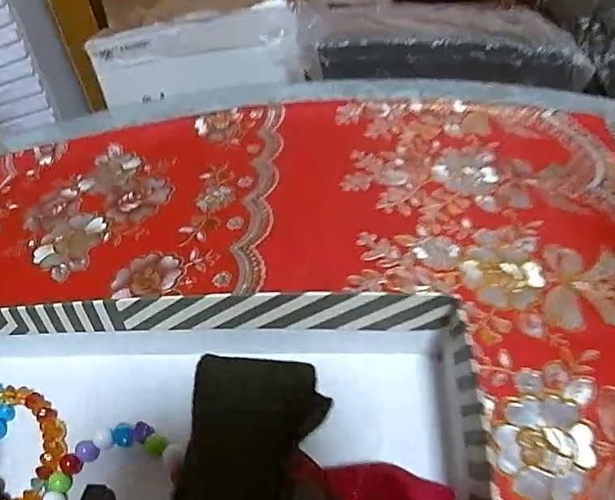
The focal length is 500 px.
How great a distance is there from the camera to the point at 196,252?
293 mm

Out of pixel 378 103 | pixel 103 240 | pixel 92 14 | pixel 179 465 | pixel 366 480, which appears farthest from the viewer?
pixel 92 14

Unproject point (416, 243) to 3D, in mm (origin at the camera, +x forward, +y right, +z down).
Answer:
(283, 62, -5)

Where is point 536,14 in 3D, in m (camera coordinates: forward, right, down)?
(0.567, 0.315, -0.326)

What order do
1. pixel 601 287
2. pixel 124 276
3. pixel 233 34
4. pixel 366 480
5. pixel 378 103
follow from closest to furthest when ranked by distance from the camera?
pixel 366 480 → pixel 601 287 → pixel 124 276 → pixel 378 103 → pixel 233 34

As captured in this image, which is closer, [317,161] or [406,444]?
[406,444]

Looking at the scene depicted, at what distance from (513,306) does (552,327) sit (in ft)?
0.076

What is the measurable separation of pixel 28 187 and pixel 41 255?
0.129 metres

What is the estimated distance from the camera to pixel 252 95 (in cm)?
50.8

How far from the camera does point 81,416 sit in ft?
0.657

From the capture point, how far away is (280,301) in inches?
8.00

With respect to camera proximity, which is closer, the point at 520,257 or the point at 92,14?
the point at 520,257

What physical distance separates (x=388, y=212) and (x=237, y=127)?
177mm

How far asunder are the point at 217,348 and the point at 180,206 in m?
0.146

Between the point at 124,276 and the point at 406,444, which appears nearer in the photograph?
the point at 406,444

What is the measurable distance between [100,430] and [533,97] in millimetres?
474

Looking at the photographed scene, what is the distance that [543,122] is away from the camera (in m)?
0.399

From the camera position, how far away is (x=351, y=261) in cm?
27.5

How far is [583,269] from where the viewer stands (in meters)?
0.259

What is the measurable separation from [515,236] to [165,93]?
1.491 ft

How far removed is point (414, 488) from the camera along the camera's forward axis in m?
0.152

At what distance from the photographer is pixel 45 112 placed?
101.6 centimetres

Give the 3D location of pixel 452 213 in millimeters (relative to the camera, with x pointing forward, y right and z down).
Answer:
(304, 90, -26)
